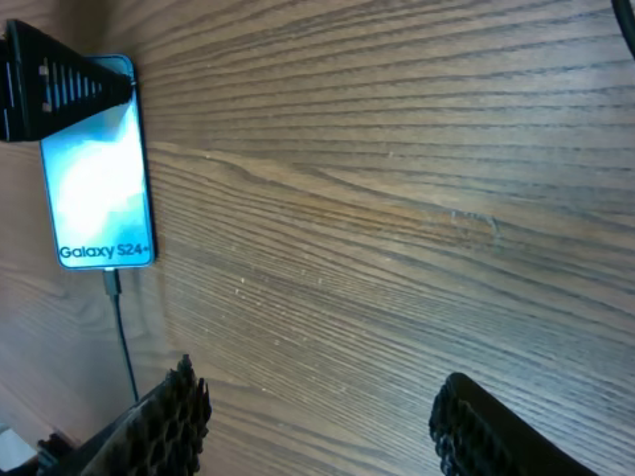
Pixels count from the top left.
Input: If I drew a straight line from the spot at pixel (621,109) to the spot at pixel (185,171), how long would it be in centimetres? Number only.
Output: 26.0
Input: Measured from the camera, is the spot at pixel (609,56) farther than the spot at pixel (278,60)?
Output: no
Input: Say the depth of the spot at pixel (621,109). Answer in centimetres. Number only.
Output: 16.4
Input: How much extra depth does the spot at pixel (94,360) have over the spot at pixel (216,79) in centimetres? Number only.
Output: 16.0
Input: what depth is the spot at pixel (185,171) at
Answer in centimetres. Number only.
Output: 31.1
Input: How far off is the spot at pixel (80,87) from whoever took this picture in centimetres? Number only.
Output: 27.5
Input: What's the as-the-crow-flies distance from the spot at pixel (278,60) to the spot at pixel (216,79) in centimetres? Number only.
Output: 5.2
